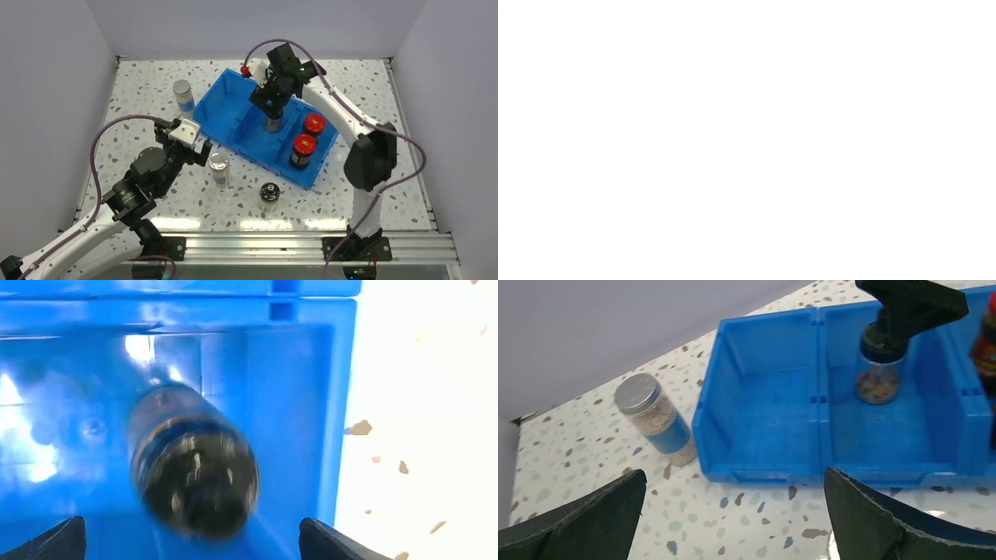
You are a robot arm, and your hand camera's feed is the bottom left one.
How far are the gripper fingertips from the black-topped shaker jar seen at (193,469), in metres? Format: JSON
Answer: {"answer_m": 0.036}
